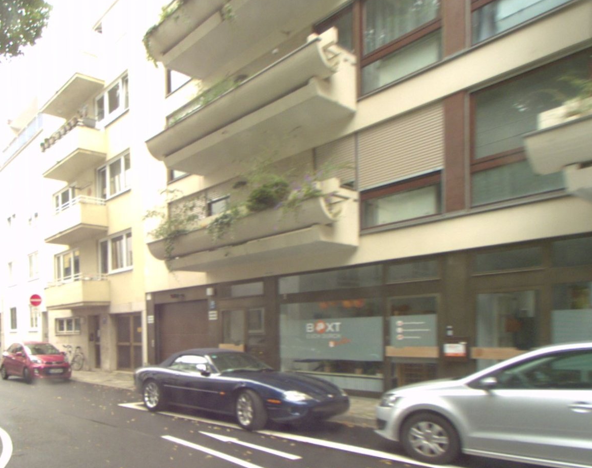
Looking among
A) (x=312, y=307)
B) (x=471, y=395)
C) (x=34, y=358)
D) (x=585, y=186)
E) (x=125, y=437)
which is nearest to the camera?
(x=471, y=395)

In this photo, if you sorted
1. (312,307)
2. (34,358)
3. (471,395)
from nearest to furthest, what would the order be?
1. (471,395)
2. (312,307)
3. (34,358)

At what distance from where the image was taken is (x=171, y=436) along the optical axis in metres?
6.82

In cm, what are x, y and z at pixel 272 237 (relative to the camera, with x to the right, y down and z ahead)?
(-58, 4, 993)

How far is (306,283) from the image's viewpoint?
12.8m

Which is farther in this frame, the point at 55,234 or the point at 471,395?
the point at 55,234

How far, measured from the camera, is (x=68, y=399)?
1062 cm

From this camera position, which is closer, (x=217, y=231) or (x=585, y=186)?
(x=585, y=186)

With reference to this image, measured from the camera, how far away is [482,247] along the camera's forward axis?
9.17 meters

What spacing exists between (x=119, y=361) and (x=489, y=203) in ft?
42.1

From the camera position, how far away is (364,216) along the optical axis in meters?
10.8

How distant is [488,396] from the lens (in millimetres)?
5251

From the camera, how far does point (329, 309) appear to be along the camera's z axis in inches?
432

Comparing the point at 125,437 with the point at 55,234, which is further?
the point at 55,234

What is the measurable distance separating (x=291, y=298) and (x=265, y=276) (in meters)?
0.86

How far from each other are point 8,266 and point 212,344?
19.1m

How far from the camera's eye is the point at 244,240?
1030cm

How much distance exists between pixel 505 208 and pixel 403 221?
1755 mm

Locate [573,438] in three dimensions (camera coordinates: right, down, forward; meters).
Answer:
(2.41, 1.89, 4.84)

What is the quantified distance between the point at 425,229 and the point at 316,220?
2.01 meters

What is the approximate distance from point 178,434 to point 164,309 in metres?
8.01

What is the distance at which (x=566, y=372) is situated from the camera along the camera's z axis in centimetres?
629

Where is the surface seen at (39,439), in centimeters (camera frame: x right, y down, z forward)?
(-400, 315, 618)
